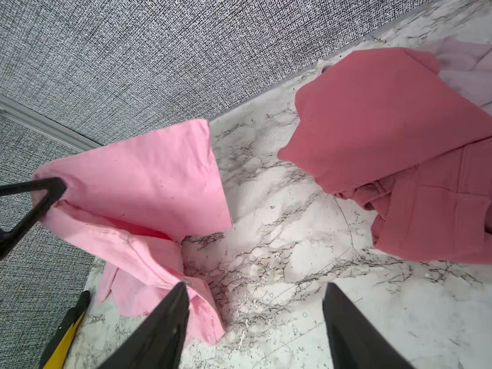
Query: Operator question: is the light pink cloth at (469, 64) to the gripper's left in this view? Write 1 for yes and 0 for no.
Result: 0
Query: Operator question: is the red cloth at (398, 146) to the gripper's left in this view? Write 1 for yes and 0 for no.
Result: 0
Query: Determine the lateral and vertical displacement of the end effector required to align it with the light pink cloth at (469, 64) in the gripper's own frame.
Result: The gripper should go 0.286 m to the right and 0.089 m up.
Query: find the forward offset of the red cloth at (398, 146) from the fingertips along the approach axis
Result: About 0.132 m along the axis.
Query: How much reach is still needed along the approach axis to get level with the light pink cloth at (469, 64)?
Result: About 0.243 m along the axis.
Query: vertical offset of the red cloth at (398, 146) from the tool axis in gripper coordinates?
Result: The up/down offset of the red cloth at (398, 146) from the tool axis, in the tool frame, is 0.021 m up.
